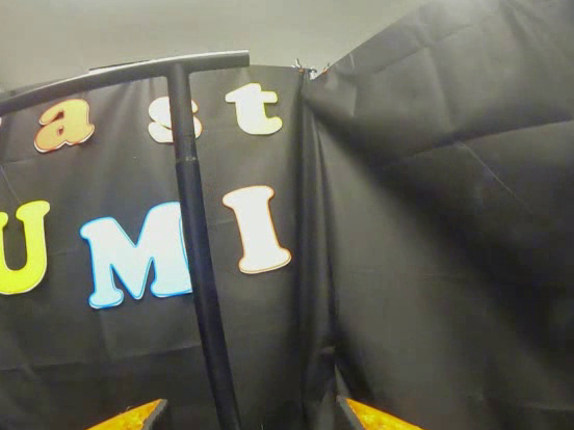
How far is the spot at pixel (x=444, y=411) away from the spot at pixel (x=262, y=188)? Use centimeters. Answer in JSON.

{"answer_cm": 87.9}

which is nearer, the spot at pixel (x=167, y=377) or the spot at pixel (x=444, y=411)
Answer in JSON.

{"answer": "spot at pixel (x=444, y=411)"}

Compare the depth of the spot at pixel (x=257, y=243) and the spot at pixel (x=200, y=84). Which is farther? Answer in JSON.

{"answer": "spot at pixel (x=200, y=84)"}

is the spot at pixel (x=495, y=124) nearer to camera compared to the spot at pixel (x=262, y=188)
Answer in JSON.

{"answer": true}

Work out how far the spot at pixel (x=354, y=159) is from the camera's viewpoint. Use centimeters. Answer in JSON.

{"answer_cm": 98.6}

